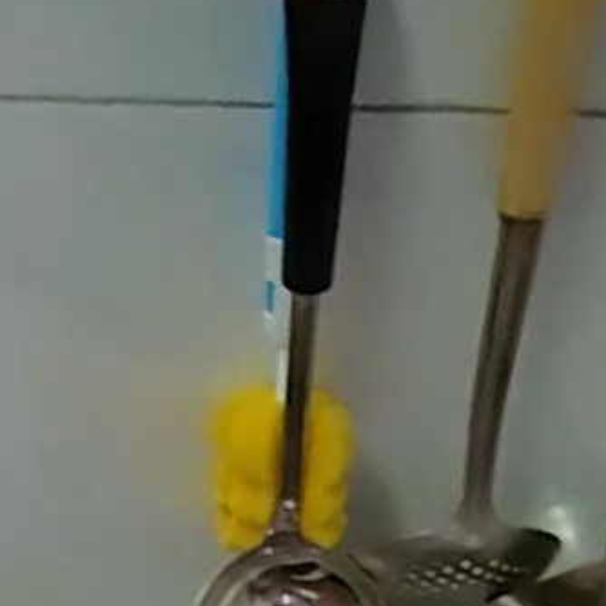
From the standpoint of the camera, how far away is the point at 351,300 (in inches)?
18.03

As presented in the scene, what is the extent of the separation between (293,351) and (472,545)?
125mm

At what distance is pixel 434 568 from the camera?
18.20 inches

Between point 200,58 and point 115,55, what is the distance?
1.77 inches

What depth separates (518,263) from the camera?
0.409m

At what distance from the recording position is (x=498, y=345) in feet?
1.399

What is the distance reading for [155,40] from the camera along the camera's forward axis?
0.512 m

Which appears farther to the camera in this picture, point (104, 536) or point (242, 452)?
point (104, 536)

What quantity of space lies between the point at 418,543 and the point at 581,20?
222 mm

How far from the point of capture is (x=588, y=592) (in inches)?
18.48

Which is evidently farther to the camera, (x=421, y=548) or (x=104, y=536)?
(x=104, y=536)

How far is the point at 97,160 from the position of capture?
43.4cm

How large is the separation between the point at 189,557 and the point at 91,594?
5.5 centimetres

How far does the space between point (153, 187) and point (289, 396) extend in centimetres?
11.6

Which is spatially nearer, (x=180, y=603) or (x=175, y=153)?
(x=175, y=153)

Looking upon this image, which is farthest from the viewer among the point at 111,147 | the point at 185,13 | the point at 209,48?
the point at 209,48

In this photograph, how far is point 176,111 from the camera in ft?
1.299

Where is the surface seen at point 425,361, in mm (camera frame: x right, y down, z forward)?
(58, 28, 504)

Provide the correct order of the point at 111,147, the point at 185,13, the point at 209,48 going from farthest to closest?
the point at 209,48 → the point at 185,13 → the point at 111,147

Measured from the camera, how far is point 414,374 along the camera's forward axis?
506mm

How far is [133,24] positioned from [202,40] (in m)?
0.041

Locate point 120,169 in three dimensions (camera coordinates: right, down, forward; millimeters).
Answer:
(-76, -55, 448)

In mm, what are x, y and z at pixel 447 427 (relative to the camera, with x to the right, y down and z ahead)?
(71, 61, 522)
